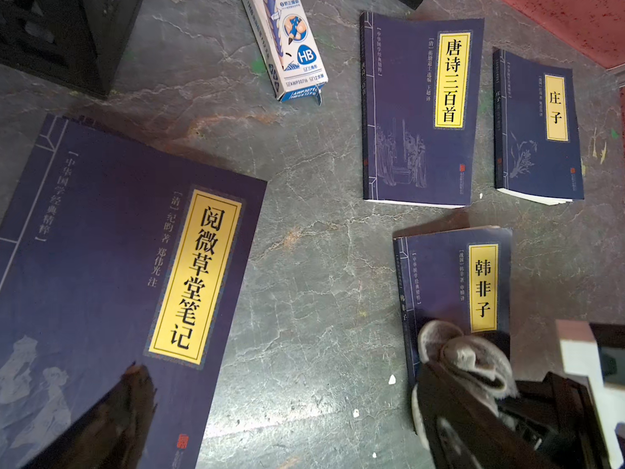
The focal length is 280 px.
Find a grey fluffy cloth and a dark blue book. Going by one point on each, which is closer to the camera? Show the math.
Grey fluffy cloth: at (478, 365), depth: about 25.3 cm
Dark blue book: at (537, 141), depth: about 39.2 cm
Compare the depths: 25.3 < 39.2
Closer: grey fluffy cloth
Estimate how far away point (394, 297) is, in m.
0.287
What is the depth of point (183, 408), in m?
0.162
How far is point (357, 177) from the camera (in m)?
0.279
